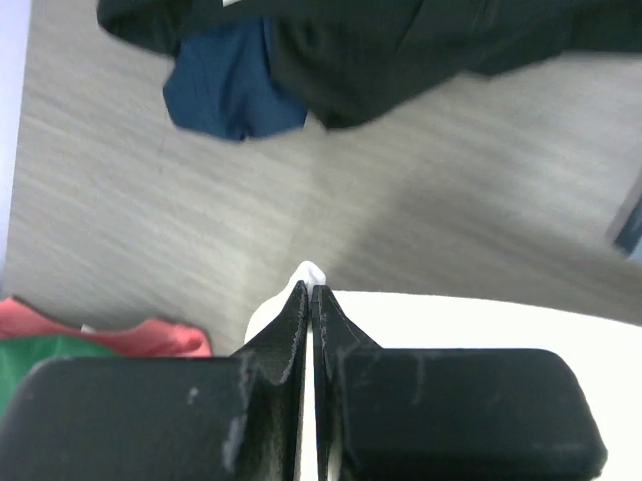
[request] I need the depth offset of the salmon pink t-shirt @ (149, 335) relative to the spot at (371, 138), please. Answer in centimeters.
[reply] 7.3 cm
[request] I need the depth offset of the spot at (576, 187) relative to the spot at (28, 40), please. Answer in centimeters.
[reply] -6.6 cm
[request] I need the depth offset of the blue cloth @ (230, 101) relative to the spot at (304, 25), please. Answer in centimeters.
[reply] 3.6 cm
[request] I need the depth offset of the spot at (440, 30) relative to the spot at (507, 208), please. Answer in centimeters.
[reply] -6.6 cm
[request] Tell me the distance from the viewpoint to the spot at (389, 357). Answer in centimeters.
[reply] 3.4 cm
